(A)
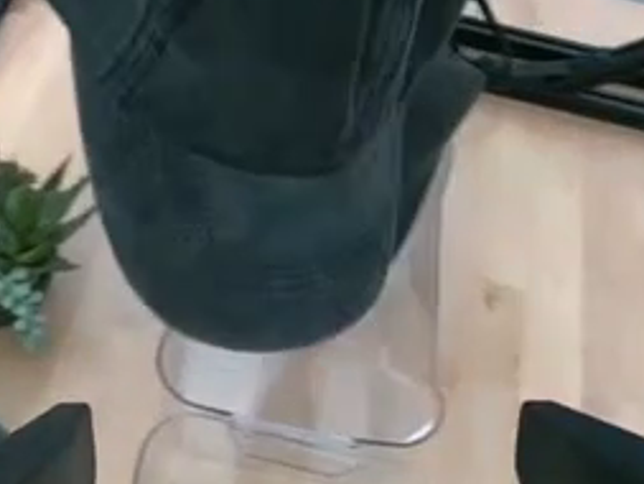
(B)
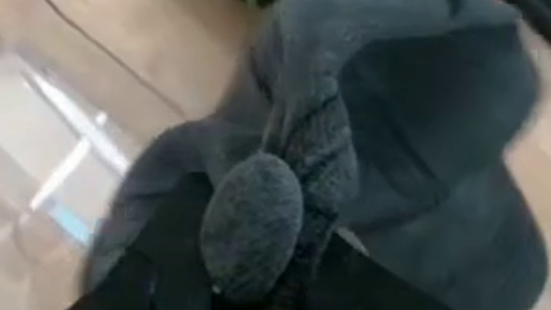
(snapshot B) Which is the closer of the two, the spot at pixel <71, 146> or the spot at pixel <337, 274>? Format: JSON {"estimate": "spot at pixel <337, 274>"}
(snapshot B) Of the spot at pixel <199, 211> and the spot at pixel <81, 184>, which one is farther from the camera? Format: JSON {"estimate": "spot at pixel <81, 184>"}
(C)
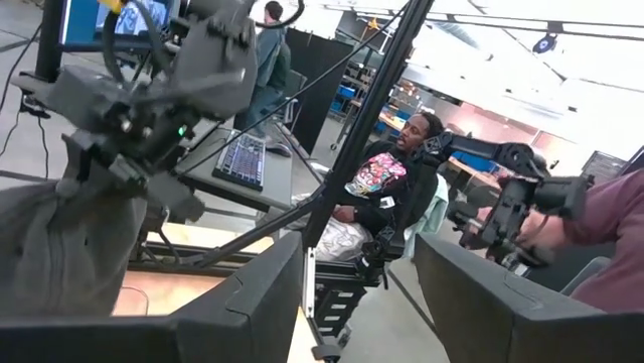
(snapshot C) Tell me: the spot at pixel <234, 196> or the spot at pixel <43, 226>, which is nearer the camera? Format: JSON {"estimate": "spot at pixel <43, 226>"}
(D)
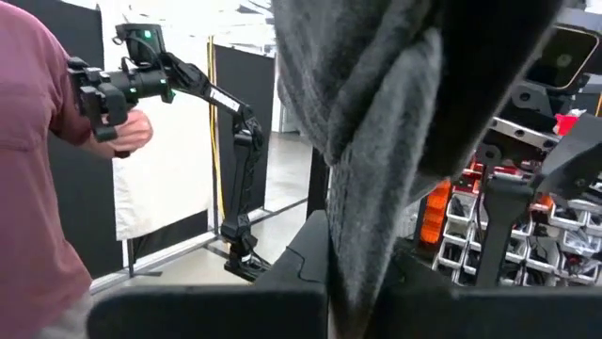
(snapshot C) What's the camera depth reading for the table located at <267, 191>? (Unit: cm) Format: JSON {"estimate_cm": 103.6}
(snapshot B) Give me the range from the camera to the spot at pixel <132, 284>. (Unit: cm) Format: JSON {"estimate_cm": 6.6}
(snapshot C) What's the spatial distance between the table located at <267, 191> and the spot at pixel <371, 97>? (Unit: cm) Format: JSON {"estimate_cm": 51.2}
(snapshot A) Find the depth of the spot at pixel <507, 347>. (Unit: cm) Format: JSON {"estimate_cm": 64.2}
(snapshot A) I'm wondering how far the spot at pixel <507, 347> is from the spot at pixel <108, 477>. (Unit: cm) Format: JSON {"estimate_cm": 31.2}
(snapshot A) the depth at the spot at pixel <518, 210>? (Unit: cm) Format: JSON {"estimate_cm": 72.1}
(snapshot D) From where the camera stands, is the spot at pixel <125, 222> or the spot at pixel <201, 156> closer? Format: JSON {"estimate": "spot at pixel <125, 222>"}
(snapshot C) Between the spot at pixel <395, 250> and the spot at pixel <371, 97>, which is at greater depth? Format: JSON {"estimate": "spot at pixel <395, 250>"}
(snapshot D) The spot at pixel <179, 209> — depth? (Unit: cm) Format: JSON {"estimate_cm": 251.8}
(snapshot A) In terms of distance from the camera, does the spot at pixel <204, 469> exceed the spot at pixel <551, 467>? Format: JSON {"estimate": true}
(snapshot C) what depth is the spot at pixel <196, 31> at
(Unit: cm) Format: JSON {"estimate_cm": 23.8}
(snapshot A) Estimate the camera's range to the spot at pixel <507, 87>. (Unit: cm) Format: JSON {"estimate_cm": 79.4}
